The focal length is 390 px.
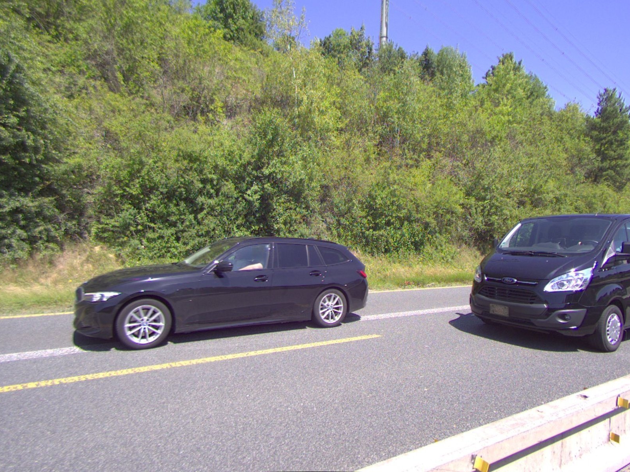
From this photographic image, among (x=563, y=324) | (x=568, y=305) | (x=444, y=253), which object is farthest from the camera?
(x=444, y=253)

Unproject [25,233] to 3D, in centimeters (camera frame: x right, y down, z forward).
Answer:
(-732, -5, 982)

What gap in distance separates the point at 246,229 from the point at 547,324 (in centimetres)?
875

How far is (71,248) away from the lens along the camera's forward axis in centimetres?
1062

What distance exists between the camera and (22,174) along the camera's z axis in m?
9.85

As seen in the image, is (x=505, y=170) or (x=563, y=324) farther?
(x=505, y=170)

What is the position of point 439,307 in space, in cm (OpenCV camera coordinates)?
(266, 147, 824)

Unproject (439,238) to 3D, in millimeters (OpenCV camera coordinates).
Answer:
(5702, 135, 17708)

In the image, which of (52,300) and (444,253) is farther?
(444,253)

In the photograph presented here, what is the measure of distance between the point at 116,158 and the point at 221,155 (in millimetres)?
3910

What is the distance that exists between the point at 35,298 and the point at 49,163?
13.6 ft

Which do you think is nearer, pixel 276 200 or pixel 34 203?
pixel 34 203

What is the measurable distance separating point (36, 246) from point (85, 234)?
1335mm

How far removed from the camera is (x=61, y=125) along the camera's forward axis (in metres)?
11.1

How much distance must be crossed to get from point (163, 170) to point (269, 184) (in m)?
3.57

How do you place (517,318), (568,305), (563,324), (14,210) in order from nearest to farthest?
1. (568,305)
2. (563,324)
3. (517,318)
4. (14,210)

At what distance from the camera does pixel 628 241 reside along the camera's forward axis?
6629mm

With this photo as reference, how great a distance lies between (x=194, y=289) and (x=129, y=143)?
837cm

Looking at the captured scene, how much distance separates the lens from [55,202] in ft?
35.6

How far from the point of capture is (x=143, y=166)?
11332mm

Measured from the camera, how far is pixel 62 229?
36.7ft

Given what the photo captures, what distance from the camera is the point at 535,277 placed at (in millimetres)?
6416

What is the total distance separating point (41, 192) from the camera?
10339 mm
